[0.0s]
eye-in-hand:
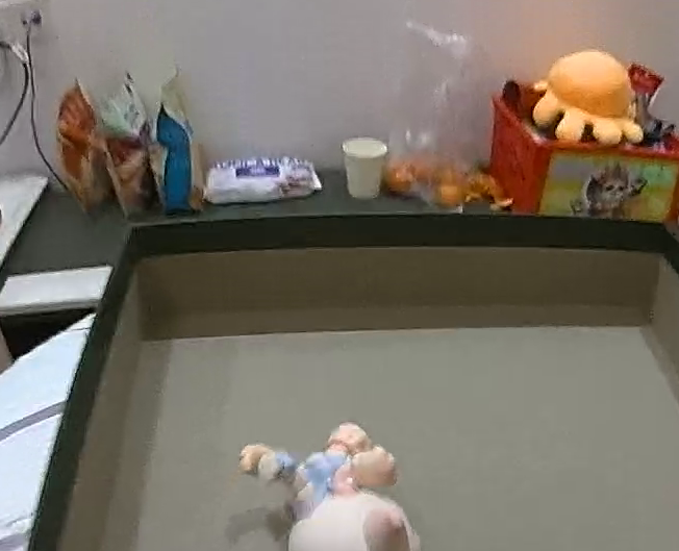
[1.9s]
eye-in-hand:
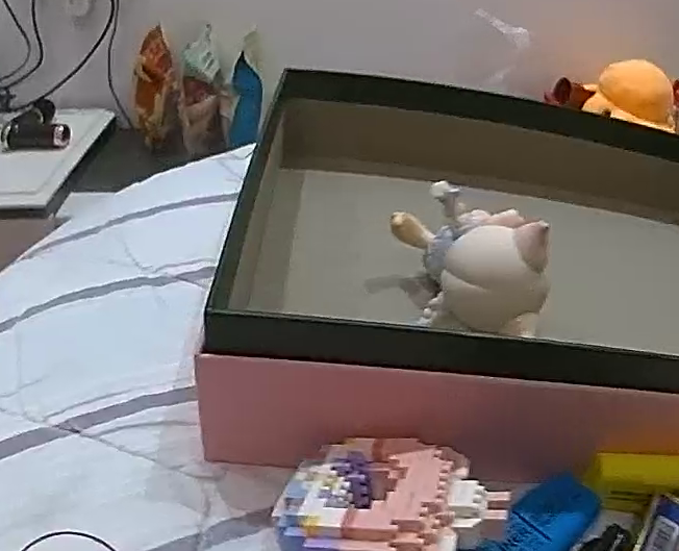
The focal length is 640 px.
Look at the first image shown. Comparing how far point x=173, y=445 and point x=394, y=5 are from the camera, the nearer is point x=173, y=445.
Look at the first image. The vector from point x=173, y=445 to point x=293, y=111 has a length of 941 millimetres.
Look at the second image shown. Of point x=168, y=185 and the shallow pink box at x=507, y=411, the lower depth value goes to the shallow pink box at x=507, y=411.
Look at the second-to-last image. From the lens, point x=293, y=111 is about 1127 millimetres away.
